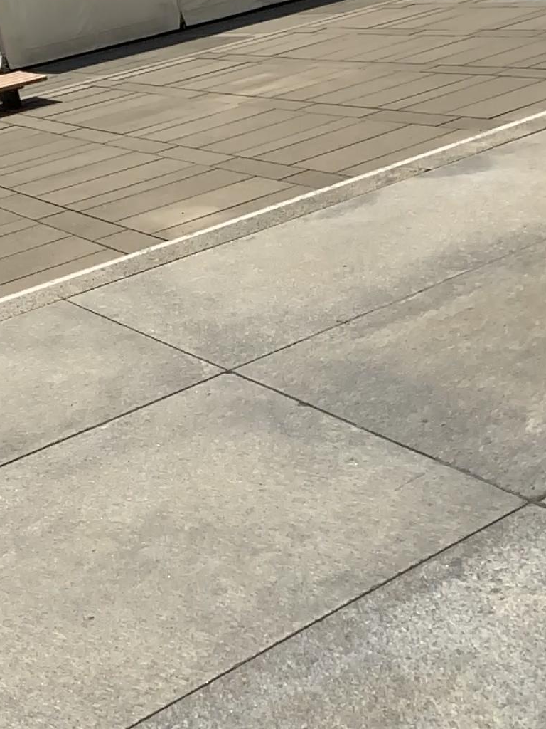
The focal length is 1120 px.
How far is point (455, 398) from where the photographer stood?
3234 millimetres

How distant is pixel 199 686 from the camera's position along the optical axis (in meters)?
2.29

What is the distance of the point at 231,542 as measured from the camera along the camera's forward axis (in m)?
2.79

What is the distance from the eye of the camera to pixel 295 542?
2.73 meters

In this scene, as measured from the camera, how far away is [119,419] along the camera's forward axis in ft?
11.9

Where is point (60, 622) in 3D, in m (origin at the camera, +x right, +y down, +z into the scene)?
(-0.49, 0.60, 2.59)

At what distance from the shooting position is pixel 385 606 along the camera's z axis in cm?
244

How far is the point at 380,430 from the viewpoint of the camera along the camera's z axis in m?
3.16

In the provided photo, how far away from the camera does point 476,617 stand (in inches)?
92.4

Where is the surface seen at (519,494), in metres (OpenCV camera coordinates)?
(0.60, 0.32, 2.75)

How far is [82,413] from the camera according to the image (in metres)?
3.72
